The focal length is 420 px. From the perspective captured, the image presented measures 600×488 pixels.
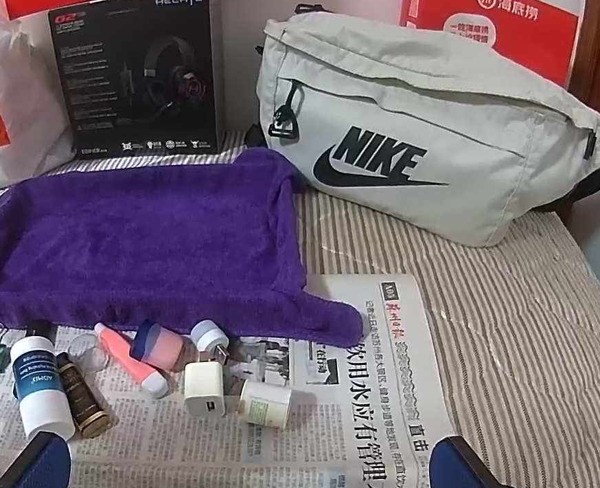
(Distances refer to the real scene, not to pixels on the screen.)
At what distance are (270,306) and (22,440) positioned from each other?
0.226 meters

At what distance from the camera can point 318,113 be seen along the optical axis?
17.31 inches

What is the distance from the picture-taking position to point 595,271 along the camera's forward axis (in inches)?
23.72

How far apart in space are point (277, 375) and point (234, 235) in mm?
165

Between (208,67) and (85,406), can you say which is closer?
(85,406)

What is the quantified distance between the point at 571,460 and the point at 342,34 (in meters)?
0.456

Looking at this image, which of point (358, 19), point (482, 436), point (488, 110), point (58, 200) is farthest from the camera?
point (58, 200)

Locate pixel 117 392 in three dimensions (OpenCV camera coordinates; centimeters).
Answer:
(-14.3, 11.3, 29.4)

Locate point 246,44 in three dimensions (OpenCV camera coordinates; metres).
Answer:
(-0.068, -0.286, 0.551)

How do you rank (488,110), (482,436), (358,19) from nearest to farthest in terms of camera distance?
(482,436) < (488,110) < (358,19)

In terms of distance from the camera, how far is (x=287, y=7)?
1.695 feet

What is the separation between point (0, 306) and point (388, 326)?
348mm

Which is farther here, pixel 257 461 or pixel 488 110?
pixel 488 110

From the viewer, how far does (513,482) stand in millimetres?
247

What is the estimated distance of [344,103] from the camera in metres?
0.428

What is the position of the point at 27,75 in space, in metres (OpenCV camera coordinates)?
(-0.336, -0.235, 0.432)

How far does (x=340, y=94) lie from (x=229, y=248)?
7.85 inches

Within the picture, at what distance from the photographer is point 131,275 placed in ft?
1.256

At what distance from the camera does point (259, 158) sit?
1.566ft

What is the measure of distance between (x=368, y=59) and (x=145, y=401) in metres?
0.393

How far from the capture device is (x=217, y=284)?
0.375 m

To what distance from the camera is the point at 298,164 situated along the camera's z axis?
0.480 m

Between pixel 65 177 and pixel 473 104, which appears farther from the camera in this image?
pixel 65 177
